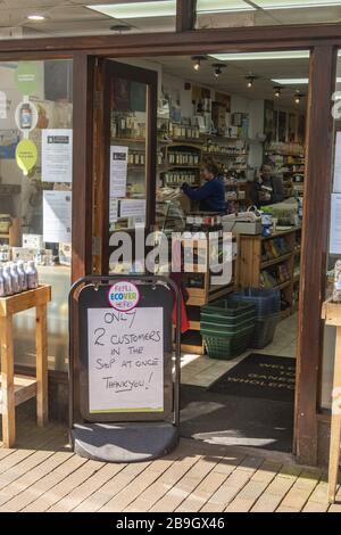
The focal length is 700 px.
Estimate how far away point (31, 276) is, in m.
4.328
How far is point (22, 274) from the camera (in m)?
4.264
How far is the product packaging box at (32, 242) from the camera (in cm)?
469.1
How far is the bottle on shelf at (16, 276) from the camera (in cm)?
418.0
